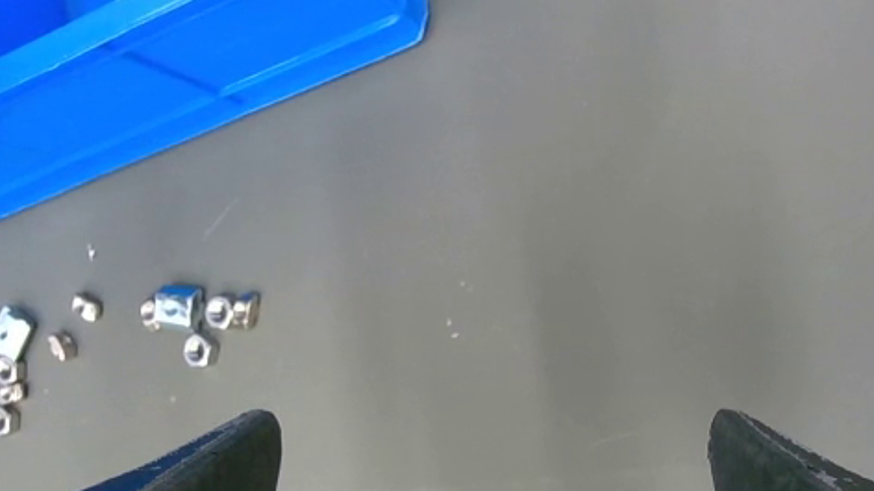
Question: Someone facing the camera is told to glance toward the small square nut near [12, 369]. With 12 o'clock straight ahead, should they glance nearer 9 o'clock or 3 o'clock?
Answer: 3 o'clock

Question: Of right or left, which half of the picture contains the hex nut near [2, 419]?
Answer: left

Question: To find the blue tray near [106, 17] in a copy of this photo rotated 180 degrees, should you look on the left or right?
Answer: right

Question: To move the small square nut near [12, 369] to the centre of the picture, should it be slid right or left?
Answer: right

